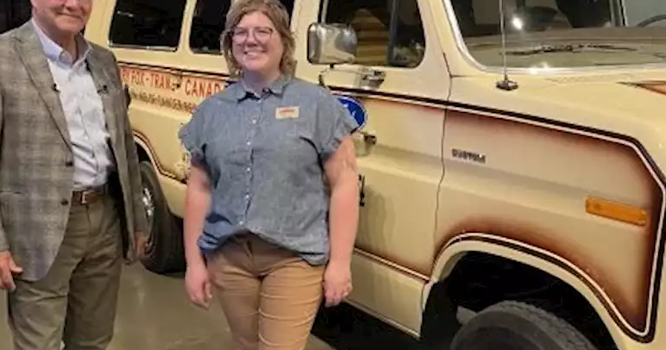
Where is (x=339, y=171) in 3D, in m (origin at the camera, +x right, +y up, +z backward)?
(0.02, 0.01, -3.07)

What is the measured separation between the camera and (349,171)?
10.1 ft

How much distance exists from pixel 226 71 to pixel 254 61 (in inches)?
63.3

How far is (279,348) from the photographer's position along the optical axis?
309 cm

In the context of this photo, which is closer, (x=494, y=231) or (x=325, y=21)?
(x=494, y=231)

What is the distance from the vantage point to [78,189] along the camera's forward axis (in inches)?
119

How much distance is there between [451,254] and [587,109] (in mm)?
795

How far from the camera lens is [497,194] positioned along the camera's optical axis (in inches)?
116

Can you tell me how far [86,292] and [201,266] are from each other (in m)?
0.41

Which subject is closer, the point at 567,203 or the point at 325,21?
the point at 567,203

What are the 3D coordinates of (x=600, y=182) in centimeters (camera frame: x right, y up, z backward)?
(79, -2, -257)

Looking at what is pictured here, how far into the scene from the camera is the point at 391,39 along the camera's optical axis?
3.52 meters

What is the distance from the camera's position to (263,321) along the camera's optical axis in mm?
3115

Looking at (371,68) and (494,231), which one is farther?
(371,68)

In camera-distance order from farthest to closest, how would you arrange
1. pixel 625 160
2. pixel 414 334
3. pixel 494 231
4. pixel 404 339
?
pixel 404 339, pixel 414 334, pixel 494 231, pixel 625 160

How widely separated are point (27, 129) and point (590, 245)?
180 centimetres

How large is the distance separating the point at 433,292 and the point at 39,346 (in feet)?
4.54

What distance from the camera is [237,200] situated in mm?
3028

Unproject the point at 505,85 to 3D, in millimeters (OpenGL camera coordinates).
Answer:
(578, 300, -2930)

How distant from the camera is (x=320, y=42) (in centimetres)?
330

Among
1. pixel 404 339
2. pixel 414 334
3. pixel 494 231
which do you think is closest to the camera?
pixel 494 231

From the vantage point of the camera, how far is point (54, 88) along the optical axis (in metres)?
2.94

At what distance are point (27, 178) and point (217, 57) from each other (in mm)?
2014
